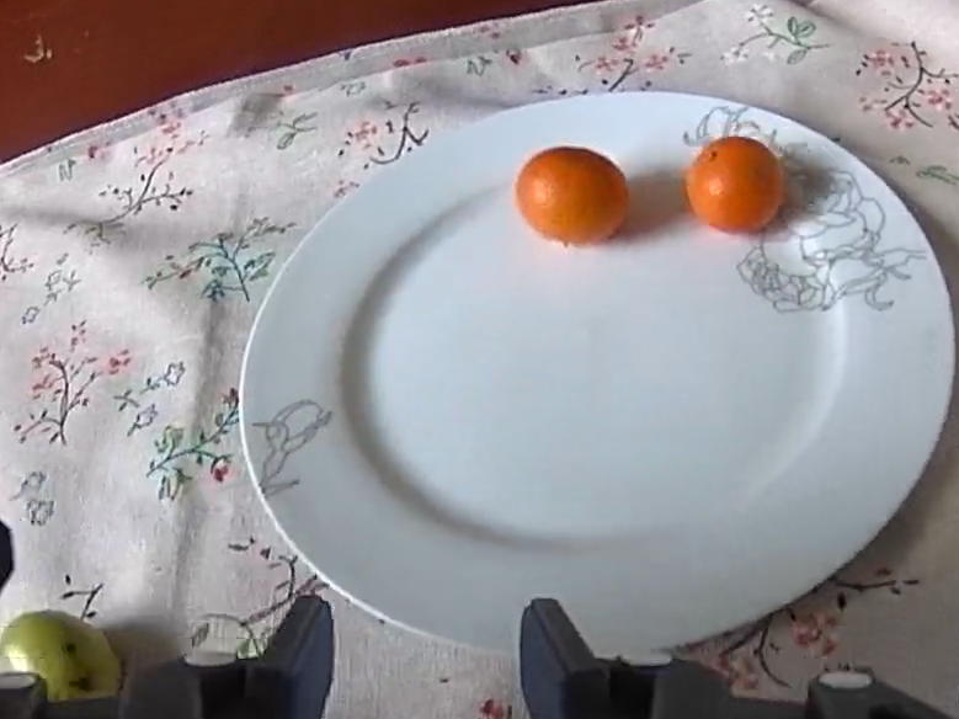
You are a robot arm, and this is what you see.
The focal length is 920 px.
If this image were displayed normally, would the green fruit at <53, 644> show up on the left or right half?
Left.
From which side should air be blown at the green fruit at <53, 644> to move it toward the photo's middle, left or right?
Left.
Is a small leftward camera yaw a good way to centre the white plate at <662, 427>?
No.
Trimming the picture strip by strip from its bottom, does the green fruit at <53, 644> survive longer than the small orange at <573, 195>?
No.
